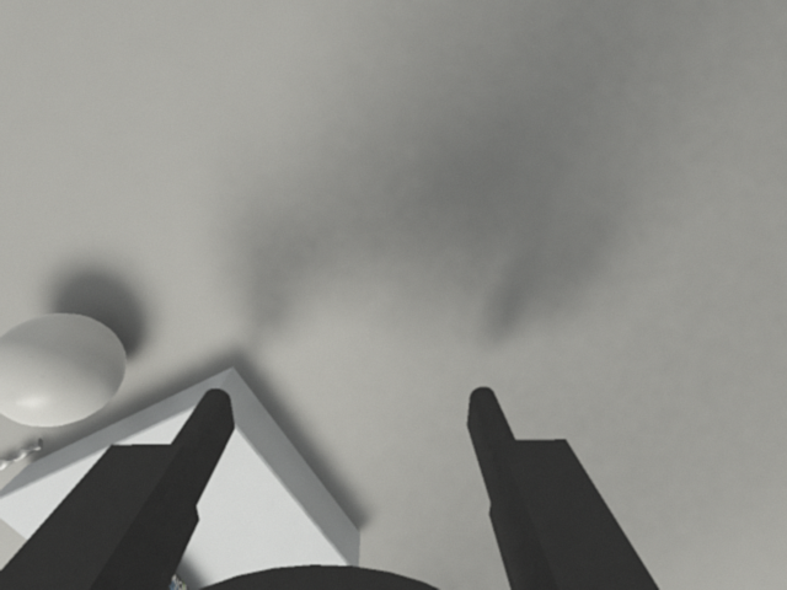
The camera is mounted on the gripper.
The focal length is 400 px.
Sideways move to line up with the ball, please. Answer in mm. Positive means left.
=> 101
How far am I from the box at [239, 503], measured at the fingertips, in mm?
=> 79
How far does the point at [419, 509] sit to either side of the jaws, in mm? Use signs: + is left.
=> -31
